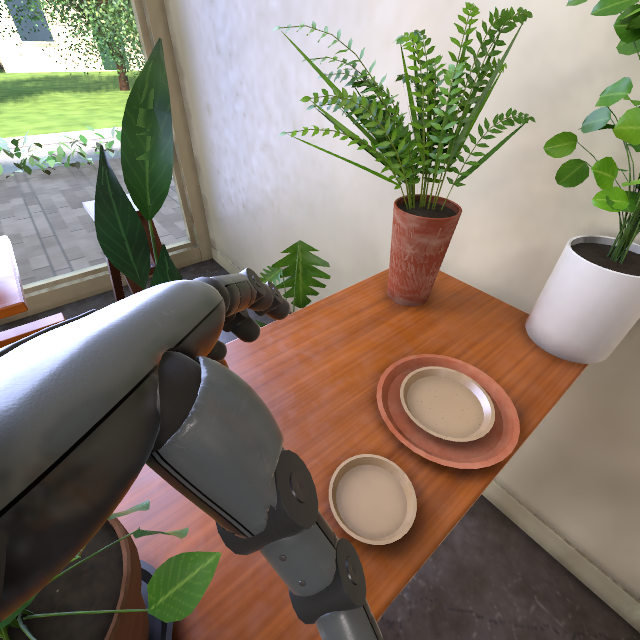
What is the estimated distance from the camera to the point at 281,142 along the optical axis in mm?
1282

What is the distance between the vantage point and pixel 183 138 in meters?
1.883

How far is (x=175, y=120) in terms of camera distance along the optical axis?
1815mm

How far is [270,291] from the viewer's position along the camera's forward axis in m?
0.194

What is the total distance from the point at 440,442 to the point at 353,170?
0.860m

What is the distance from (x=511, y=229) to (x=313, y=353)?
1.740ft

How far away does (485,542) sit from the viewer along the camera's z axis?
1049 millimetres

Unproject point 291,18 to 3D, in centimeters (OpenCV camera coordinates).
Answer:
(-8.5, -90.0, 101.3)

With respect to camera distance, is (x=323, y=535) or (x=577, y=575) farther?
(x=577, y=575)

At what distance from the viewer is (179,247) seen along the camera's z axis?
2.225 metres

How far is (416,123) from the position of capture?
594mm

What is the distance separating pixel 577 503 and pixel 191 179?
7.408 feet

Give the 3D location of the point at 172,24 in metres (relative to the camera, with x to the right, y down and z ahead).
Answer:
(-0.683, -1.368, 1.571)

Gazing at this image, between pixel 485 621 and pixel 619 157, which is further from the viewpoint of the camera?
pixel 485 621

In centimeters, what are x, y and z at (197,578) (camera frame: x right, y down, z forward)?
(-7.4, 15.6, 20.5)

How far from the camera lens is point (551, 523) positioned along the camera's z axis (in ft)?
3.256

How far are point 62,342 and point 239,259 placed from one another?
80.79 inches

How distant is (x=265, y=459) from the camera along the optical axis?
0.089 metres

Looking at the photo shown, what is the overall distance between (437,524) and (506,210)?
0.657 m

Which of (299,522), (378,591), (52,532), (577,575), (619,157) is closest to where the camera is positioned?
(52,532)

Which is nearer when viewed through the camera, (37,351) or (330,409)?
(37,351)

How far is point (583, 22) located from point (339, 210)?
28.79 inches

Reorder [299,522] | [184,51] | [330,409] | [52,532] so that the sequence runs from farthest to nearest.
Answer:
[184,51], [330,409], [299,522], [52,532]
